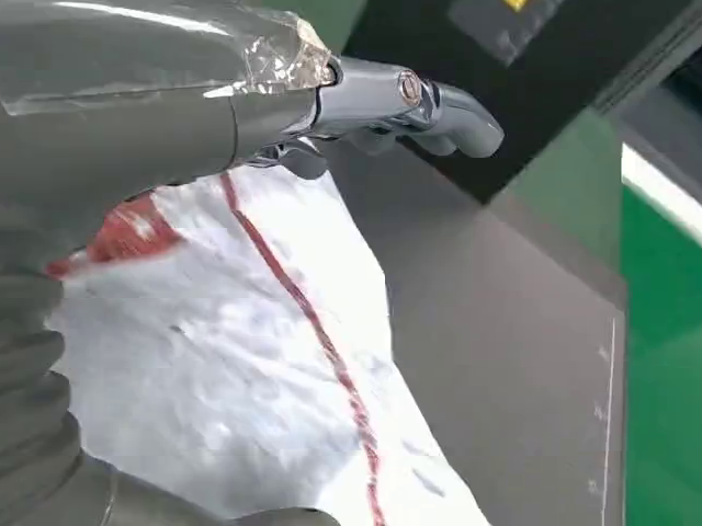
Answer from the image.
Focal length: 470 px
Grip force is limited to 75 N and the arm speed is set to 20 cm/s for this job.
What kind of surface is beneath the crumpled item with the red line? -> A flat grey surface
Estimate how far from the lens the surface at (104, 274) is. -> 7.2 inches
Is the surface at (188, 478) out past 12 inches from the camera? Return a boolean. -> False
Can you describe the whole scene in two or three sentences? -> A grey robotic hand with clear tape on it reaches over a crumpled white, plastic-looking item with red markings. Beneath is a flat grey surface with a black area near the top. A green floor shows at the right.
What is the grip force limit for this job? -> 75 N
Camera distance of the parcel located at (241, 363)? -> 7.3 inches
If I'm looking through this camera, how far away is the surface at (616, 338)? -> 13.2 inches
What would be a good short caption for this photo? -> Robotic hand at a crumpled white package
